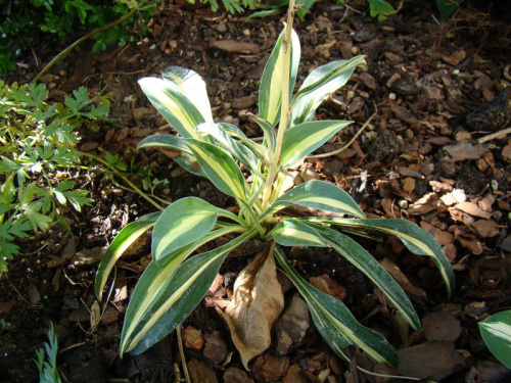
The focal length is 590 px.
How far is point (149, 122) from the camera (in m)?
0.50
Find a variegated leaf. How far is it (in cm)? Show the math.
Position in the image: (408, 239)
Endpoints: (311, 219), (452, 268)
Size in the image = sqrt((452 - 311)^2 + (268 - 219)^2) = 149 px
Real size ≈ 9.9 cm
Depth = focal length * real size / size in the image = 590 * 9.9 / 149 = 39.2 cm
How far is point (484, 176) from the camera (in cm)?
47.0
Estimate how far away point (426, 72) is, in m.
0.53
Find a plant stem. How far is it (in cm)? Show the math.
Position in the image: (83, 39)
Endpoints: (34, 79), (148, 6)
Size in the image = sqrt((148 - 34)^2 + (79 - 6)^2) = 135 px
Real size ≈ 11.4 cm
Depth = focal length * real size / size in the image = 590 * 11.4 / 135 = 49.8 cm
